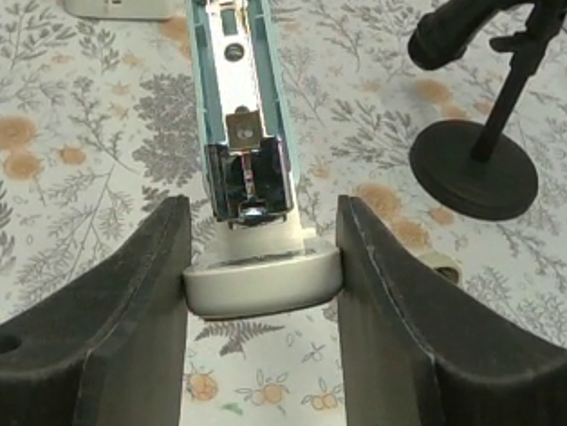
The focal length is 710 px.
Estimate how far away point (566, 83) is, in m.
0.779
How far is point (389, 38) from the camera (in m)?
0.783
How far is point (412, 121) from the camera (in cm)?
67.5
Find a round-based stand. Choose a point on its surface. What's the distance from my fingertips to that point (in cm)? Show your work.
Where the fingertips would meet: pixel (266, 213), depth: about 14.9 cm
Round-based stand: pixel (495, 190), depth: about 60.0 cm
Ahead = object depth - fingertip depth = 60.0 - 14.9 = 45.1 cm
Right of the fingertips: about 19.0 cm
Down from the fingertips: about 3.9 cm
Straight-line distance = sqrt(ahead^2 + right^2 + down^2) = sqrt(45.1^2 + 19.0^2 + 3.9^2) = 49.1 cm
